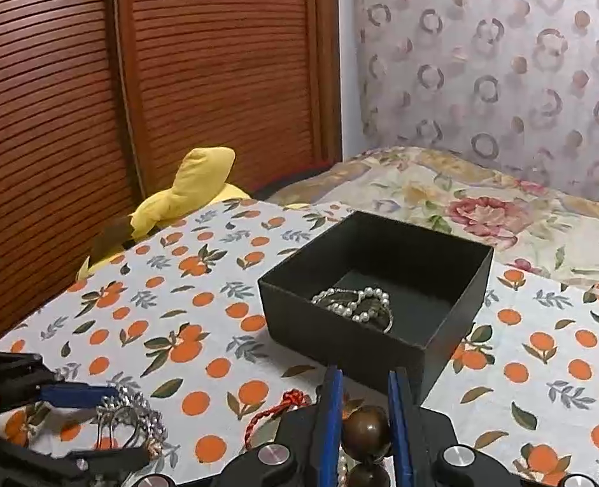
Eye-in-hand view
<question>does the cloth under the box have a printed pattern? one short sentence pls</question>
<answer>Yes, the cloth has a printed pattern.</answer>
<question>700 mm: is the black open box at (x=377, y=292) farther than that from the camera?</question>
<answer>no</answer>
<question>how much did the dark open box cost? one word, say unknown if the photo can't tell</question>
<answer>Unknown</answer>
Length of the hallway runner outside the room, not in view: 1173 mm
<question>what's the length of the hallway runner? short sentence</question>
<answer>The hallway runner is 1173 mm long.</answer>
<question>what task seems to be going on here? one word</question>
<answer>Sorting</answer>
